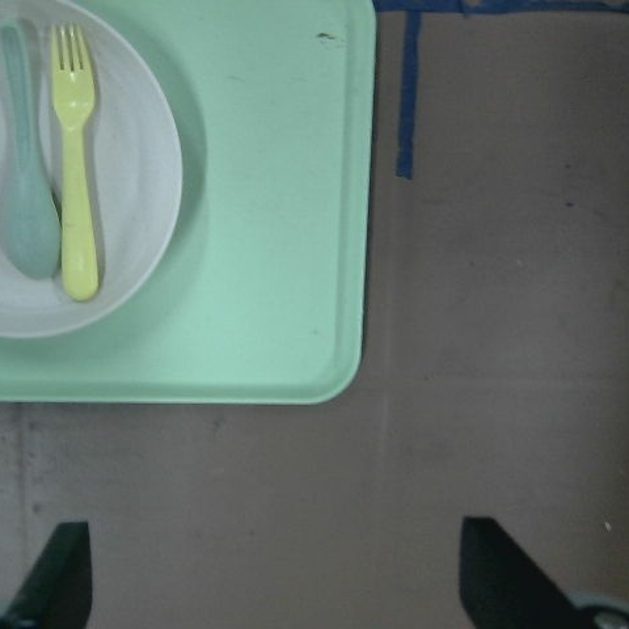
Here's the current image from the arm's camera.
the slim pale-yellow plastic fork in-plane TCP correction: left by 10 cm; up by 17 cm
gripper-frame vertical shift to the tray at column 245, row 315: up by 3 cm
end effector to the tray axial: 25 cm
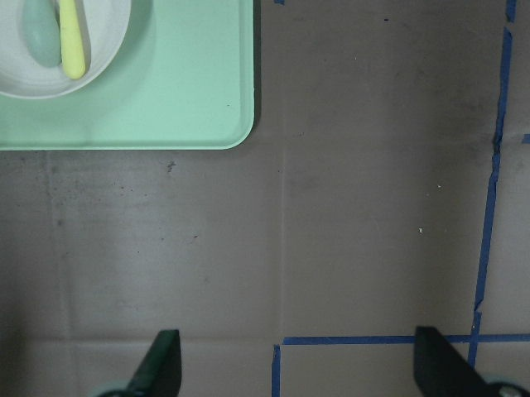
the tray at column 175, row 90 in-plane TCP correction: left by 11 cm; up by 14 cm
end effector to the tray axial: 26 cm
